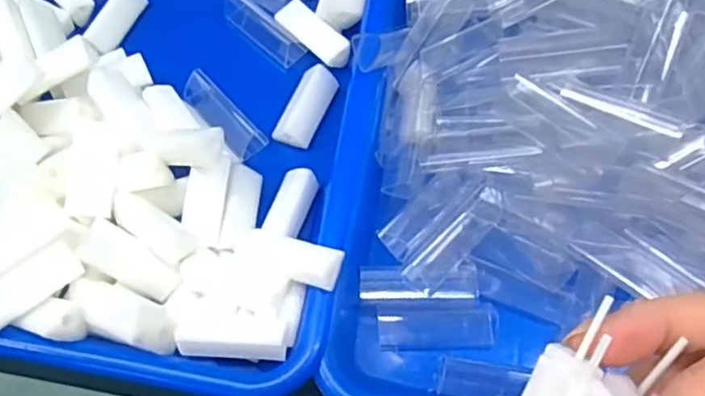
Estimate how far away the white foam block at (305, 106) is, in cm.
34.0
